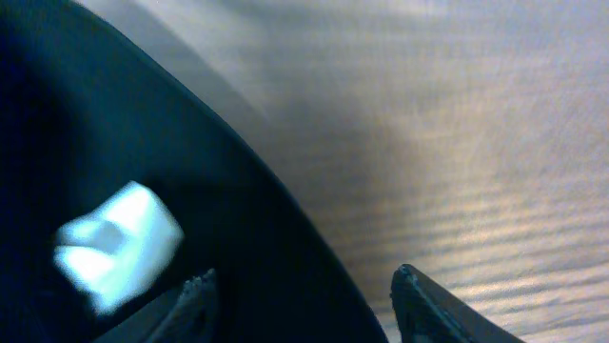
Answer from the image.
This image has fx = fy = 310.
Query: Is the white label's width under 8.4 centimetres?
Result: yes
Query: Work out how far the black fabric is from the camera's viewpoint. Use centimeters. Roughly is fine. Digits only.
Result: 13
